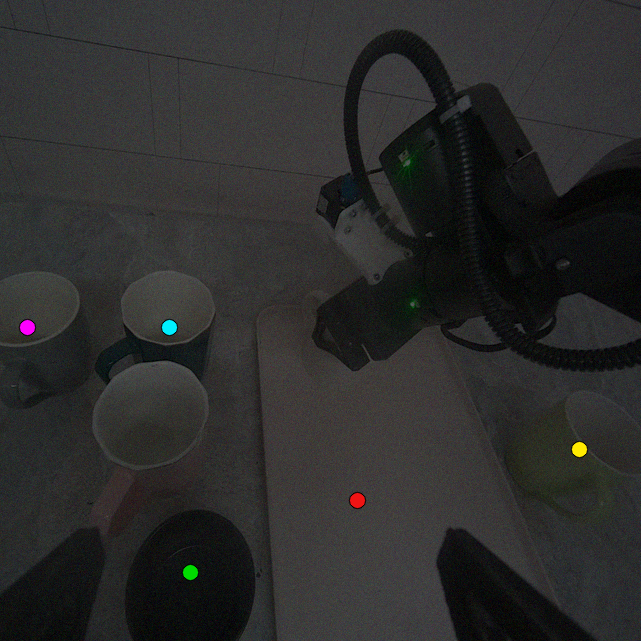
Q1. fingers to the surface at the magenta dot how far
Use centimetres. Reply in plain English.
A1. Looks like 35.8 centimeters.

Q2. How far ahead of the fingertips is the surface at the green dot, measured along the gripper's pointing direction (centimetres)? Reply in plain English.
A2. 13.0 centimeters ahead.

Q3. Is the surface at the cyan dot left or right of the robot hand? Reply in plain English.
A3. Left, judging by the image.

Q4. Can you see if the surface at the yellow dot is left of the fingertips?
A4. No.

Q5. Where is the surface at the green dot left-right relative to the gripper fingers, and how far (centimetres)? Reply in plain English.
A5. 6.5 centimeters left, roughly.

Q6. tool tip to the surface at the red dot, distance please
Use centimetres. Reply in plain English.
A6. 30.4 centimeters away.

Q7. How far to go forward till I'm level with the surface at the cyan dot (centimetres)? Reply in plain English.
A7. About 27.9 centimeters, forward only.

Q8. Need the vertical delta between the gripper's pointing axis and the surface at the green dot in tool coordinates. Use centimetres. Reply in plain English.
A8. 21.2 centimeters down in the tool frame.

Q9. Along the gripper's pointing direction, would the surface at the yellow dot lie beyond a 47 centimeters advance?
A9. No.

